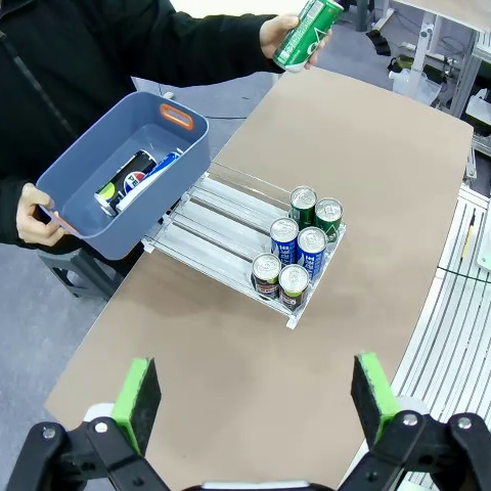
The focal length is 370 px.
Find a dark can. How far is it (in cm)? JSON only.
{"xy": [294, 276], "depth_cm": 62.3}
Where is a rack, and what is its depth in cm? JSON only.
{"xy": [215, 230], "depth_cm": 81.7}
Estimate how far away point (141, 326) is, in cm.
73.3
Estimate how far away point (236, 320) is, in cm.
72.5
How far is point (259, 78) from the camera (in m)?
2.363
